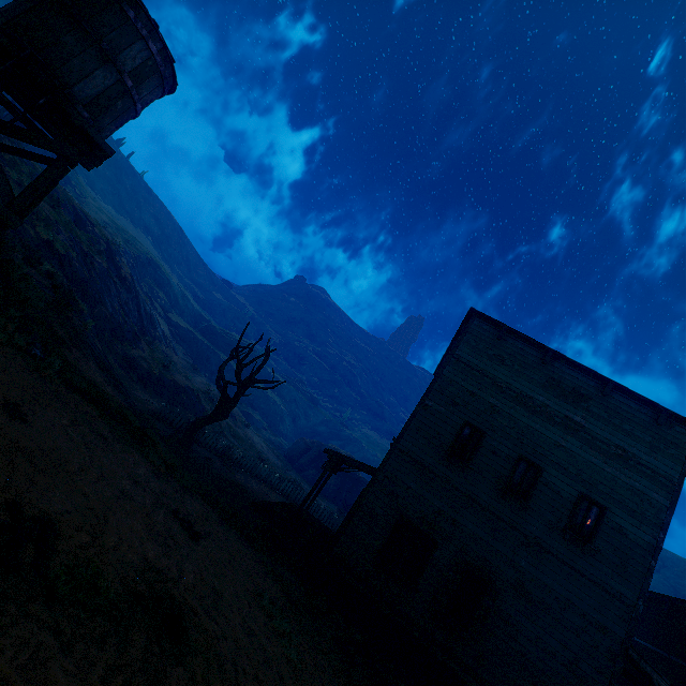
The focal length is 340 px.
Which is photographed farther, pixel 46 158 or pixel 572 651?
pixel 572 651

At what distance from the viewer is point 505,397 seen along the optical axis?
1220cm

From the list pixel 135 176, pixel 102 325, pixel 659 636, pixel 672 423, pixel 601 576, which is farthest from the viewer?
pixel 135 176

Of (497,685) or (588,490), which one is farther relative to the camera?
(588,490)

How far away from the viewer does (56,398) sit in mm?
6168

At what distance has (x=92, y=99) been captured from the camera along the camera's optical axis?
7.27 m

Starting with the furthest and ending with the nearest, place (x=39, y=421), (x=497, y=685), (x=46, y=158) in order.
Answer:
(x=497, y=685) → (x=46, y=158) → (x=39, y=421)

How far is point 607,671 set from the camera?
9.21 metres

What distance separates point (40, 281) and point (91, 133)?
7.37m

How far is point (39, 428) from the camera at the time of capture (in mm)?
4777

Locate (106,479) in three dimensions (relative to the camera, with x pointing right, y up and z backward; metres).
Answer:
(-3.54, -2.05, -5.14)

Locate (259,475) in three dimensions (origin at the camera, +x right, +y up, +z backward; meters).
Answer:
(-5.01, -7.99, -20.70)

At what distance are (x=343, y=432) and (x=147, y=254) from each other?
49.7m

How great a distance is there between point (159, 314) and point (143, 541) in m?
45.7

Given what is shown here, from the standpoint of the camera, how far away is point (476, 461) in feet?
37.6

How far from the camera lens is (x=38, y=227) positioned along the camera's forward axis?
16.5m

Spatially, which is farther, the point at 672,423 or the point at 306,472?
the point at 306,472

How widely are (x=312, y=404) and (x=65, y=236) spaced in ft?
200

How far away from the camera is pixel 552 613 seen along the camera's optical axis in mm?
9766

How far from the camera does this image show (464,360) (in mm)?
12836

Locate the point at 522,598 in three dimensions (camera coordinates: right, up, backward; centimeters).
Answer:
(521, -742, -995)

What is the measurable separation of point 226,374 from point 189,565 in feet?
164

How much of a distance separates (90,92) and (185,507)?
8896 mm
